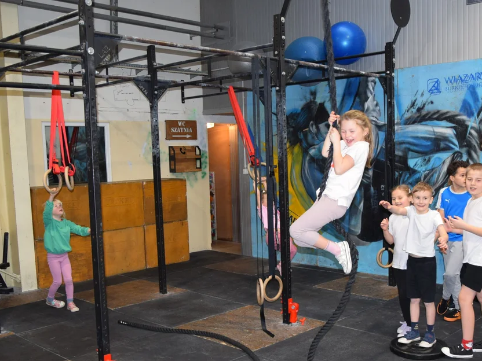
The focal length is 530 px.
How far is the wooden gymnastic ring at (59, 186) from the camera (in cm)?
496.1
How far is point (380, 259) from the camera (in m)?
4.840
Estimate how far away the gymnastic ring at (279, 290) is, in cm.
439.5
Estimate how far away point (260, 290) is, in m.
4.234
